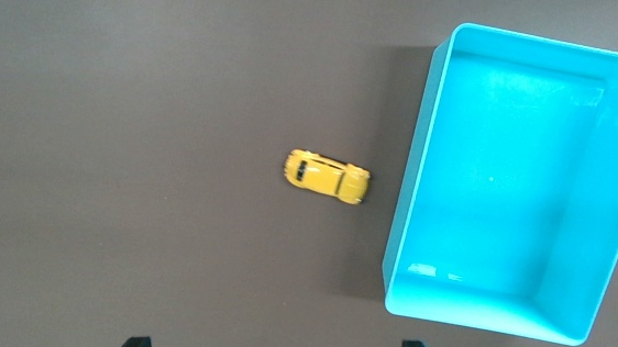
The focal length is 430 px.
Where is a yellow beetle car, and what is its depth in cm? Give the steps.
Pixel: (313, 171)
Edges: (286, 163), (367, 189)
Apparent span = √((367 − 286)² + (189 − 163)²) = 85 px
Physical span ≈ 10.7 cm
Distance = focal length × physical span / apparent span = 430 × 10.7 / 85 = 54.1 cm
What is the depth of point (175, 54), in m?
0.53
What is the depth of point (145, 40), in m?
0.52
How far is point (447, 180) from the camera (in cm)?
55.3
